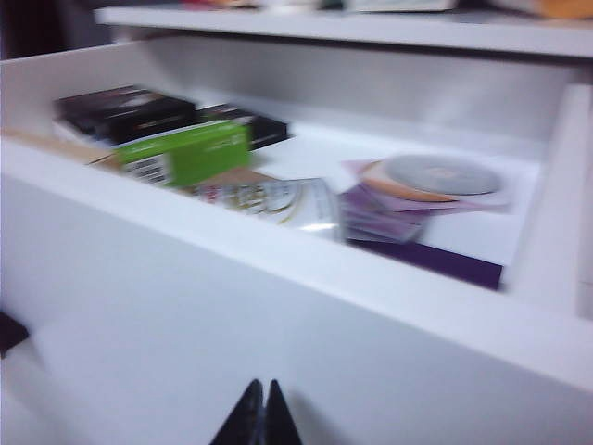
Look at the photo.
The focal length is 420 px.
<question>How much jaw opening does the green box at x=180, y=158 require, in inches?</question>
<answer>2.2 inches</answer>
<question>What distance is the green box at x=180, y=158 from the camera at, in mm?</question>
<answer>407 millimeters</answer>
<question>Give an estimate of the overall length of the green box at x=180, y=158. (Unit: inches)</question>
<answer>5.2 inches</answer>
